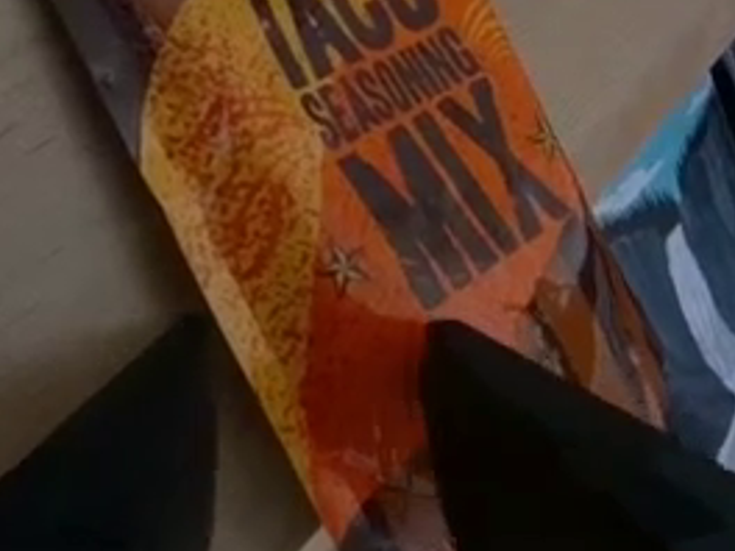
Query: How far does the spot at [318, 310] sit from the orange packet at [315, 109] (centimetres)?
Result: Around 2.6 cm.
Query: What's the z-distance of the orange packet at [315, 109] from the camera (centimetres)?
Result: Around 11.6 cm.
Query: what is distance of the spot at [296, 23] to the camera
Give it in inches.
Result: Around 4.6 in.
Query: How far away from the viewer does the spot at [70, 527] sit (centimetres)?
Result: Around 5.8 cm.
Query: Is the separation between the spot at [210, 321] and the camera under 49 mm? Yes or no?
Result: No.
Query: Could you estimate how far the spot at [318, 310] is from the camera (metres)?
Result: Around 0.112 m.
